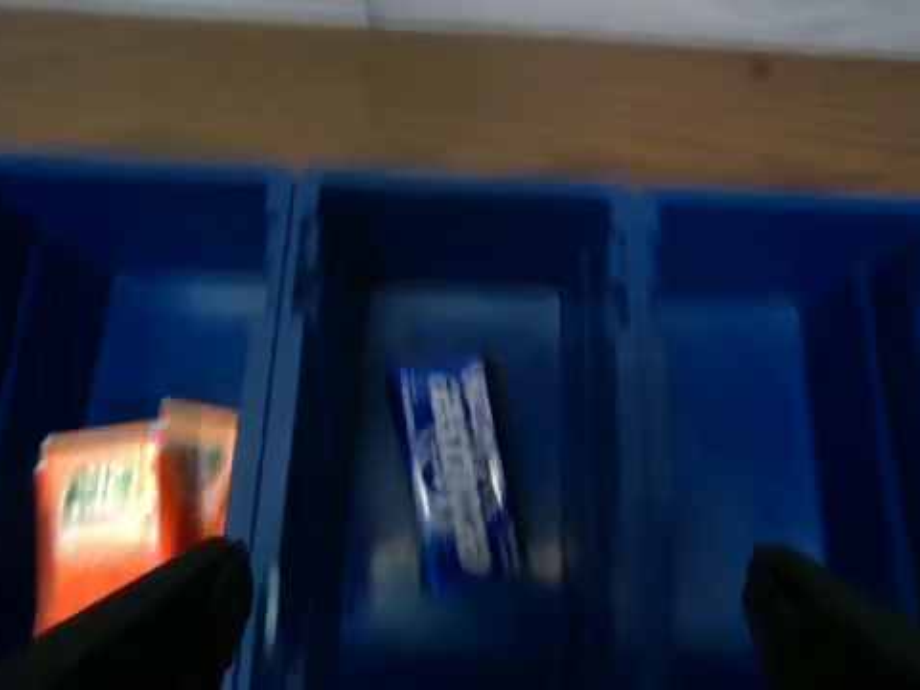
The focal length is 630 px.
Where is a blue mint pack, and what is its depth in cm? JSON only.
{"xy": [466, 529], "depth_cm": 22.3}
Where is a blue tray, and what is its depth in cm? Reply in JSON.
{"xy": [723, 334], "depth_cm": 26.3}
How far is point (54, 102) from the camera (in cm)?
27.6
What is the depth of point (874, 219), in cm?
19.7
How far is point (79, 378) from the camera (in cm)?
22.6
